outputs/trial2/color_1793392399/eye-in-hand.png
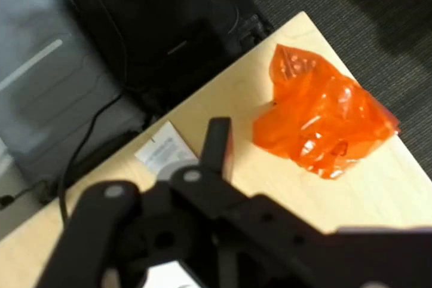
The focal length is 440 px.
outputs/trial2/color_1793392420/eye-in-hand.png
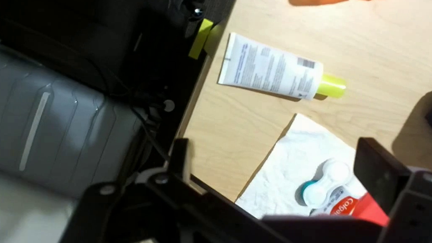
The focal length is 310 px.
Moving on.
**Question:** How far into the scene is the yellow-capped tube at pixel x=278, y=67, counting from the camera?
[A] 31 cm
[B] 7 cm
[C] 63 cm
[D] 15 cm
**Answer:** A

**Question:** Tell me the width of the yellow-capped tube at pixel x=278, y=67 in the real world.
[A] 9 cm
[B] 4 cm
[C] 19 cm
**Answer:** B

